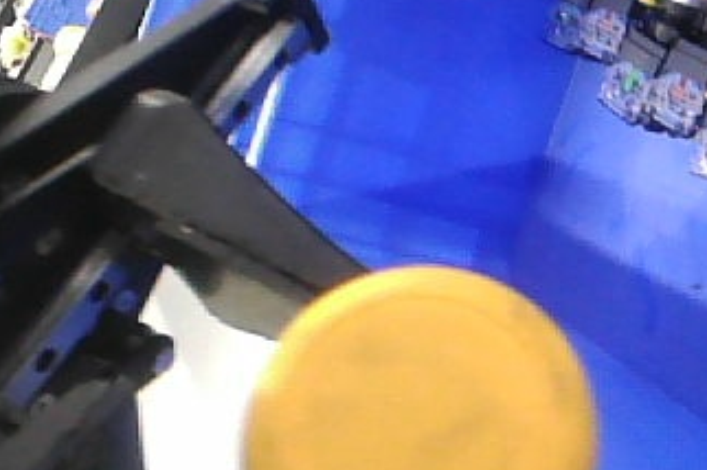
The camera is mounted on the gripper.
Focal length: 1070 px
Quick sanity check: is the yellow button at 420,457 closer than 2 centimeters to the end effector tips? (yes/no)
Yes
